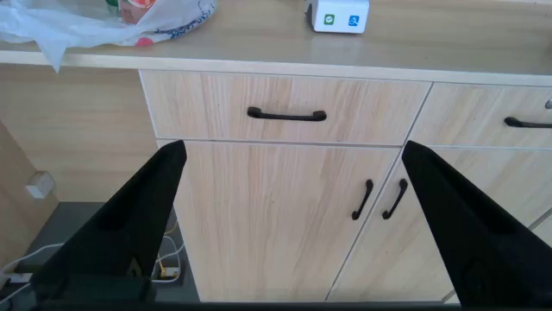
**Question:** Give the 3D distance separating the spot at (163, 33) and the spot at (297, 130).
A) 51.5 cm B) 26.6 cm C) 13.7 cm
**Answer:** B) 26.6 cm

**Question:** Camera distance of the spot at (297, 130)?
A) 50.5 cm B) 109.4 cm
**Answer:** A) 50.5 cm

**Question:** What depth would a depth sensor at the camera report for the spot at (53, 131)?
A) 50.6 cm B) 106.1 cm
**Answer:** B) 106.1 cm

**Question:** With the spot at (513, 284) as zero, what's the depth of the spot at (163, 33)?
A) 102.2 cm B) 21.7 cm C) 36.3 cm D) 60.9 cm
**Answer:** C) 36.3 cm

